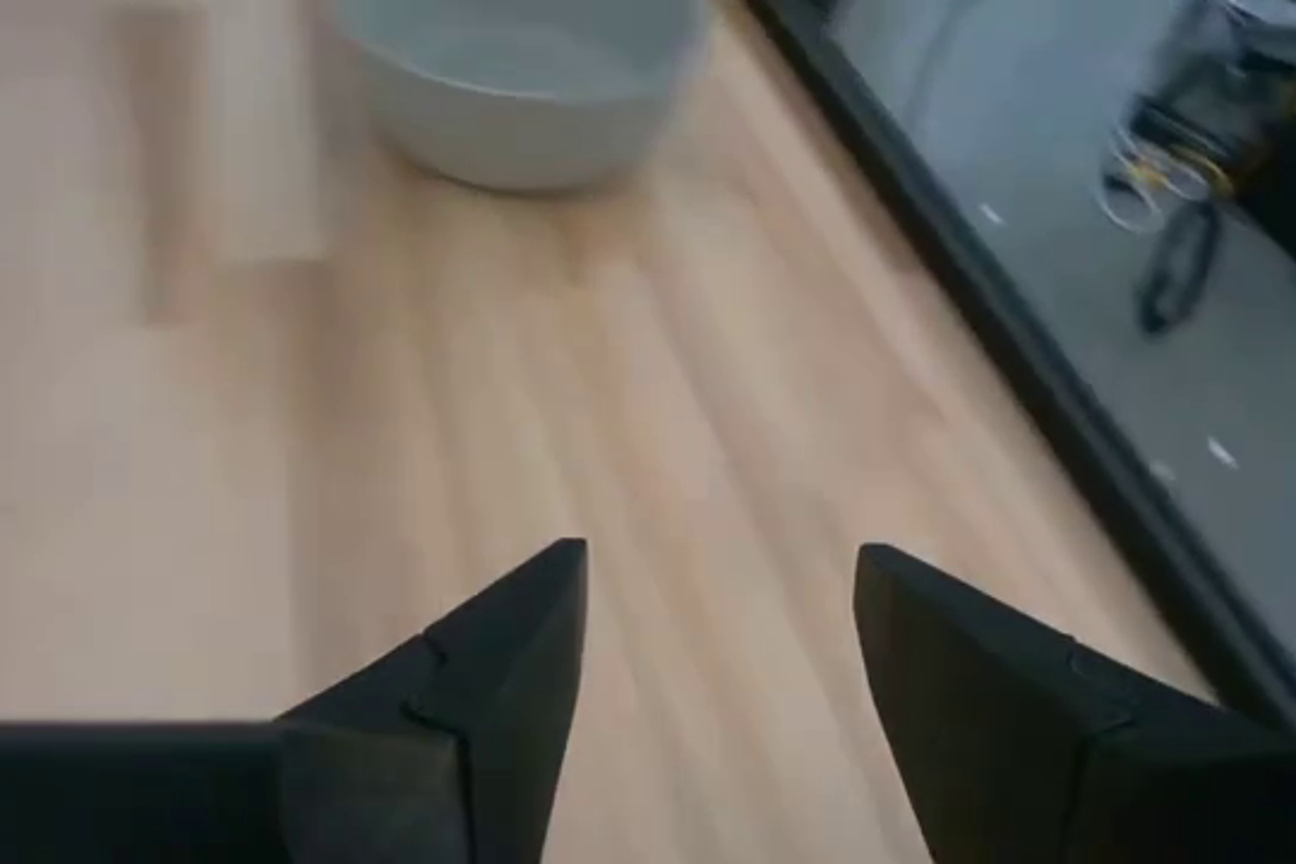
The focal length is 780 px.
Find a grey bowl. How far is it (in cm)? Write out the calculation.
Position in the image: (560, 99)
Edge pixels: (368, 96), (673, 96)
Apparent size = 673 - 368 = 305 px
Physical size ~ 12.0 cm
Depth = focal length * physical size / apparent size = 780 * 12.0 / 305 = 30.7 cm
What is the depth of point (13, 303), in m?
0.263
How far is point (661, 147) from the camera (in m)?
0.378
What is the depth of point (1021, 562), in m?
0.287
